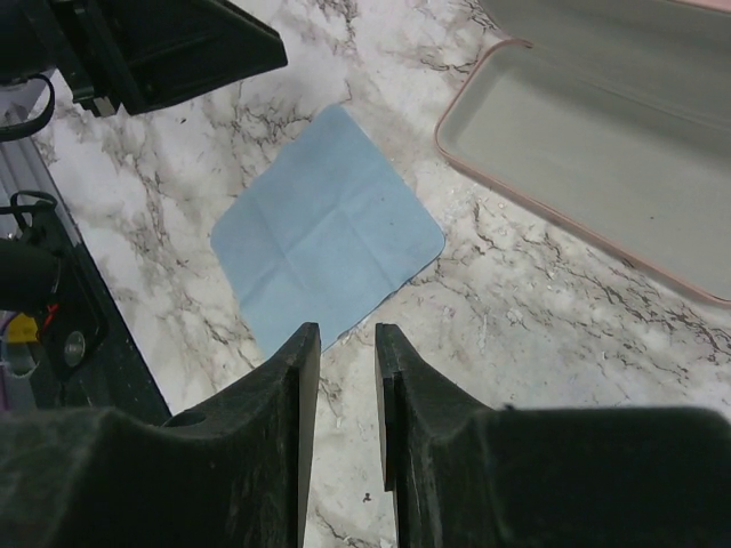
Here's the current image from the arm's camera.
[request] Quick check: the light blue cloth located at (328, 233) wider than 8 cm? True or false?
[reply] true
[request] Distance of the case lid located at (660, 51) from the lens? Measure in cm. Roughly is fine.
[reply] Its depth is about 17 cm.
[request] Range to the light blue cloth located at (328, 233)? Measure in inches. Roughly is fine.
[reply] Approximately 11 in.
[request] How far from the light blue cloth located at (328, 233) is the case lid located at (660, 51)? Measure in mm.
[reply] It's about 186 mm.
